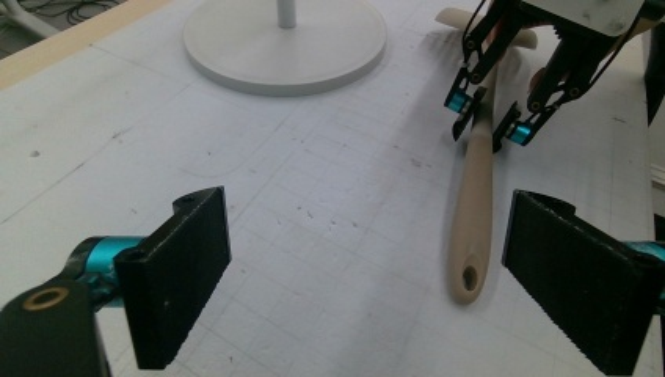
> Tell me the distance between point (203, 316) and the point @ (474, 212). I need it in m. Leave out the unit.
0.172
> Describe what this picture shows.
A robot gripper's black jaws frame a white tabletop where a second robotic gripper is at a beige utensil with a hole in the end of its handle, near a round white base with a post.
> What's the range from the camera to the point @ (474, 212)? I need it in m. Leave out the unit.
0.214
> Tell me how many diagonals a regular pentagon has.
A regular pentagon has five diagonals.
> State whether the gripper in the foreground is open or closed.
The foreground gripper is open.
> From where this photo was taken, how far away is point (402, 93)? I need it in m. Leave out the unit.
0.311
